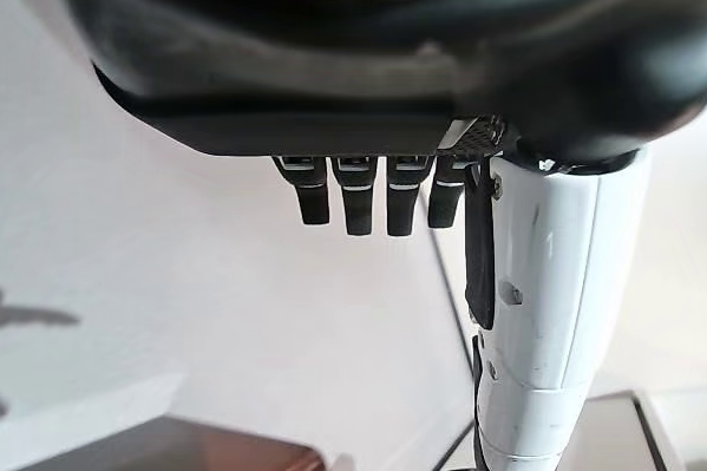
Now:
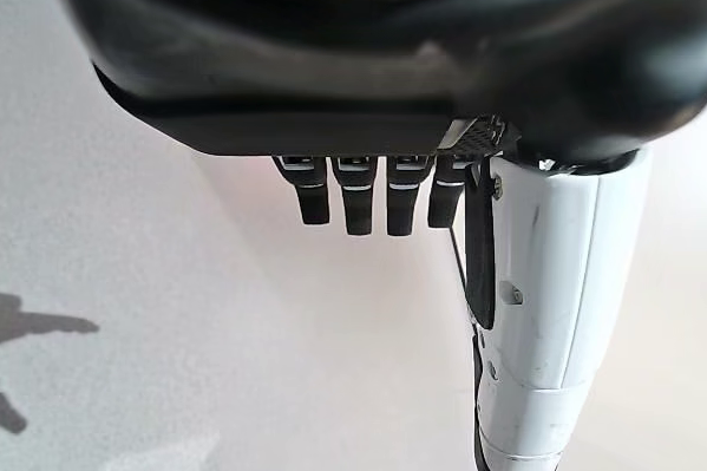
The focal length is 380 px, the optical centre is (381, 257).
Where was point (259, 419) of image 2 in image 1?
[223, 353]
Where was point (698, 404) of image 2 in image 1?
[638, 302]
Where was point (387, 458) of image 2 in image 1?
[356, 374]
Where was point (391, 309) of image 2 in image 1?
[350, 240]
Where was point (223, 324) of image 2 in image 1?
[173, 269]
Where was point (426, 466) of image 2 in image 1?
[394, 378]
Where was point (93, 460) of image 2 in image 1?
[62, 404]
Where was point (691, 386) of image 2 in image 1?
[632, 287]
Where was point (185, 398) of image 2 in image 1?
[145, 341]
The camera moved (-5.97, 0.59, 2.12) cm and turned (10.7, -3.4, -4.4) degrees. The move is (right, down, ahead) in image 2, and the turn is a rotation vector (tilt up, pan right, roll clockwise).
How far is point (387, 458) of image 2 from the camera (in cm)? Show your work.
Match in image 1: (356, 374)
Lens distortion: small
Corrected for the turn = (356, 374) rotated by (-10.7, 3.4, 4.4) degrees = (365, 455)
Shift in x = 365 - 387 = -22 px
Pixels from centre = 365 - 381 = -16 px
Depth = (focal length * move right - pixels from centre * move ahead) / shift = (380 * (-5.97) - (-16) * 2.12) / (-22) = (-2268.6 - (-33.92)) / (-22) = -2234.68 / (-22) = 101.6 cm
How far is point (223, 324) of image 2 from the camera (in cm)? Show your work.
Match in image 1: (173, 269)
Lens distortion: small
Corrected for the turn = (173, 269) rotated by (-10.7, 3.4, 4.4) degrees = (195, 325)
Shift in x = 195 - 223 = -28 px
Pixels from centre = 195 - 381 = -186 px
Depth = (focal length * move right - pixels from centre * move ahead) / shift = (380 * (-5.97) - (-186) * 2.12) / (-28) = (-2268.6 - (-394.32)) / (-28) = -1874.28 / (-28) = 66.9 cm
